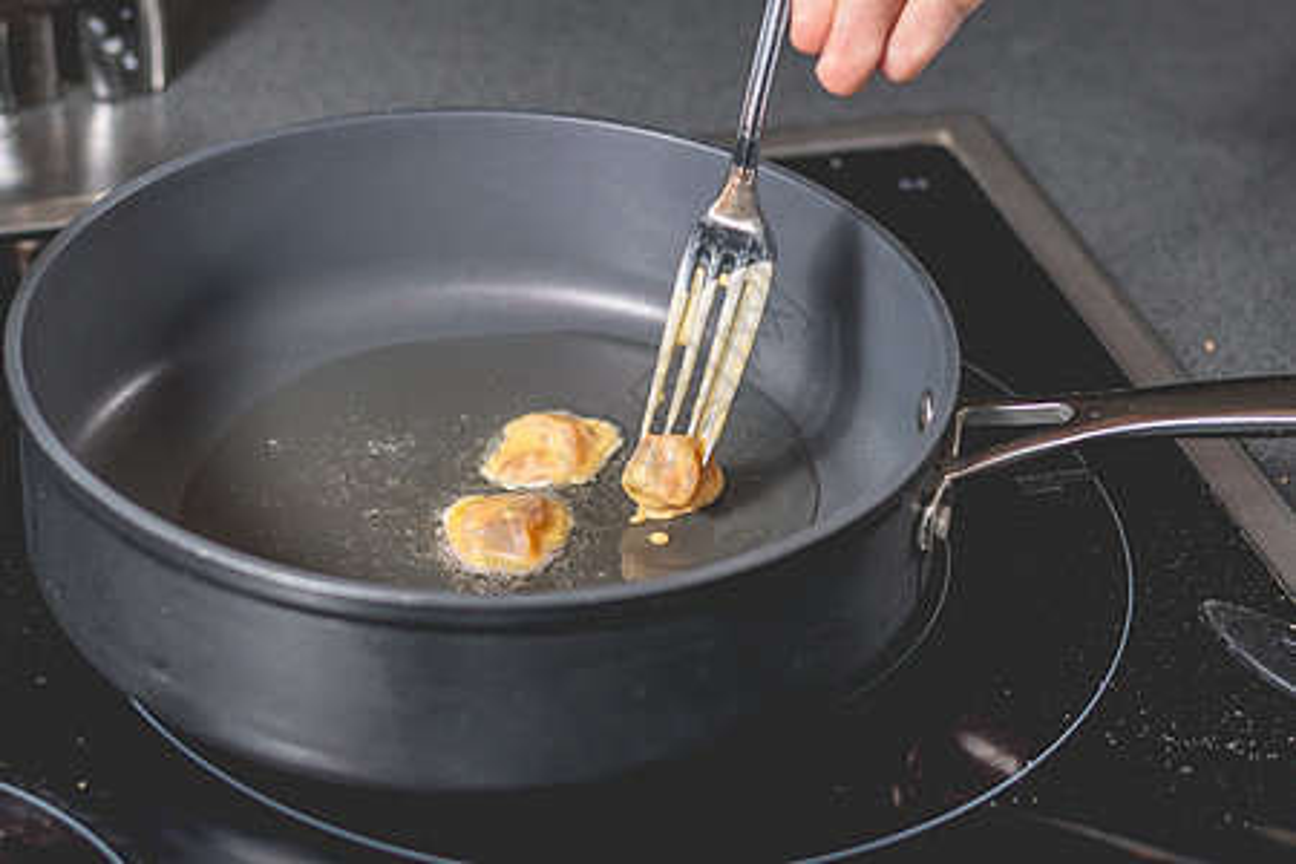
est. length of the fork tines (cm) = 5.7
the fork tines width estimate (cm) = 2.4
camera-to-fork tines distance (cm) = 66.8
